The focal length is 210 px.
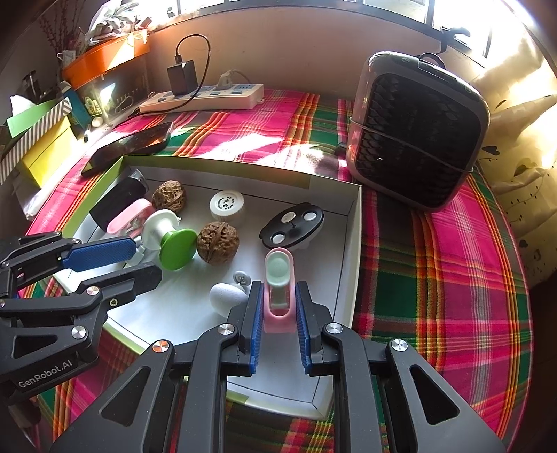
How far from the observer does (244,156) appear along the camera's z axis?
8.61 inches

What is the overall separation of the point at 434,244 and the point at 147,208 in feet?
0.83

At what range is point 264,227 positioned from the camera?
6.10 inches

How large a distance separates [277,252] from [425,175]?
5.32 inches

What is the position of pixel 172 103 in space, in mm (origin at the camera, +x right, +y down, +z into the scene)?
(-191, -238, 305)

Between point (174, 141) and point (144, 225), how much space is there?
174mm

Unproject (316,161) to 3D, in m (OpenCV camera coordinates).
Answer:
(0.042, -0.075, 0.213)

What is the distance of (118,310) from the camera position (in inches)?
4.82

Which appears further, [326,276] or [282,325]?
[326,276]

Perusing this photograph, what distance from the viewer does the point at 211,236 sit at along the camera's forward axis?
13.3 cm

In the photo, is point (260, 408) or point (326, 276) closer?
point (260, 408)

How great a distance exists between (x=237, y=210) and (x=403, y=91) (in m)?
0.15

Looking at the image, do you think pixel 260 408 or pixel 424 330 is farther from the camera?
pixel 424 330

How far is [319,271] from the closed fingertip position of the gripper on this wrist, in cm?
3.3

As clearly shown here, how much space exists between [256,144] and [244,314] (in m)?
0.20

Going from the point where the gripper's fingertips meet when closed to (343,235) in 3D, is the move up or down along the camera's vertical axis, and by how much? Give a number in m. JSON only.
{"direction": "up", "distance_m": 0.035}

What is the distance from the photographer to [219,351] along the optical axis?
66mm

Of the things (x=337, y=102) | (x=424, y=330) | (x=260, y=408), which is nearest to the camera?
(x=260, y=408)

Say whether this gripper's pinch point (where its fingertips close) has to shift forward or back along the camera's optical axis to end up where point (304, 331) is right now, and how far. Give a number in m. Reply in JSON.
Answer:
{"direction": "back", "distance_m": 0.051}

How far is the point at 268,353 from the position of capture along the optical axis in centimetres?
11.3

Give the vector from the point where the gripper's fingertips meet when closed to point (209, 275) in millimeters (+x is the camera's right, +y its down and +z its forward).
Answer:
(-48, -7, 12)

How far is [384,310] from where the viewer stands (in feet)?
0.42

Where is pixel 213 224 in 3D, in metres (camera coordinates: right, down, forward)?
(-0.042, -0.006, 0.140)

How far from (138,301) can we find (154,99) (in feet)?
1.36

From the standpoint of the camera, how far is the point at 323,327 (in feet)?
0.26

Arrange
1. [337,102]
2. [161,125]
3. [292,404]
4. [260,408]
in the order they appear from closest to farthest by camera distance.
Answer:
[260,408] < [292,404] < [161,125] < [337,102]

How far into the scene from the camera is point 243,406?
0.09 metres
